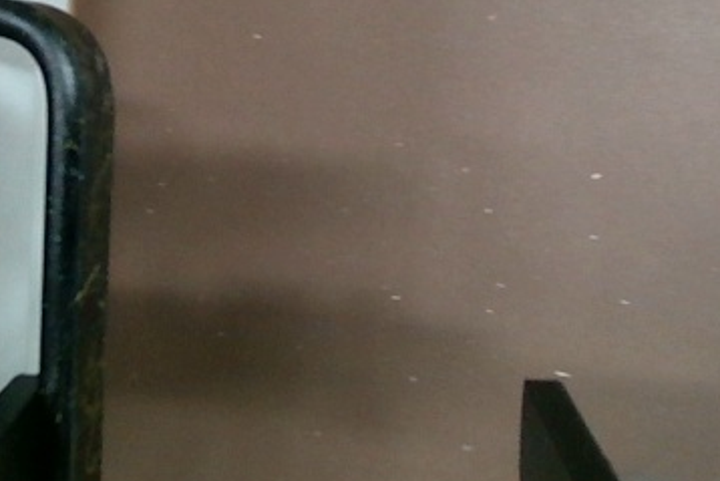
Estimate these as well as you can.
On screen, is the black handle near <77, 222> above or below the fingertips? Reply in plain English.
In the photo, the black handle near <77, 222> is above the fingertips.
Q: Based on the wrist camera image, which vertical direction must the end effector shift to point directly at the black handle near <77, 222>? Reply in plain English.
Should be up.
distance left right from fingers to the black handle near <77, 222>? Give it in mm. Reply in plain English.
33 mm left, more or less.
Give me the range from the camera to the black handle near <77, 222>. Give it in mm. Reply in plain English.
That's 129 mm.
